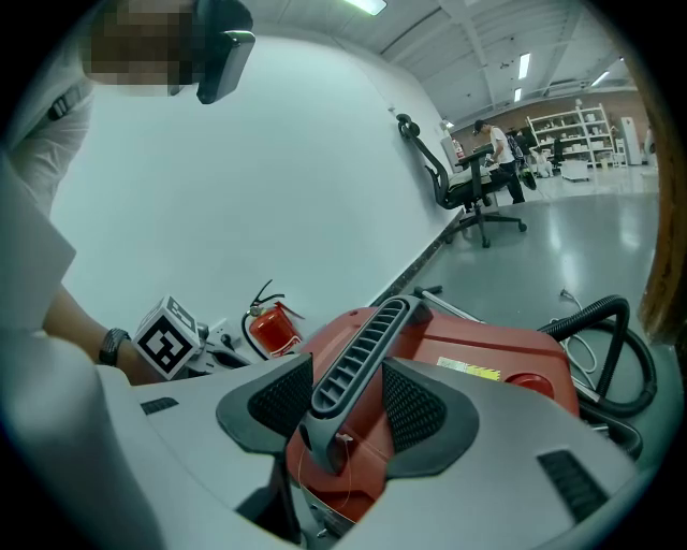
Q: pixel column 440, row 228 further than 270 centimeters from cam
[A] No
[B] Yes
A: A
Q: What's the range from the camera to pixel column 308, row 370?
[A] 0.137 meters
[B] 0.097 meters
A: B
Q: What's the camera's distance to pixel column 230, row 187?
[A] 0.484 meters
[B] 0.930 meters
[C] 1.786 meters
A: A
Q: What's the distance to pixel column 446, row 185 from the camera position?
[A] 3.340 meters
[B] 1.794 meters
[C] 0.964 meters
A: C
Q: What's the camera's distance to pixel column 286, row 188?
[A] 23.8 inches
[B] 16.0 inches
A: A
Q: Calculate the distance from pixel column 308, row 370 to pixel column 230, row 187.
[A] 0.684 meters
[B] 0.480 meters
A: A
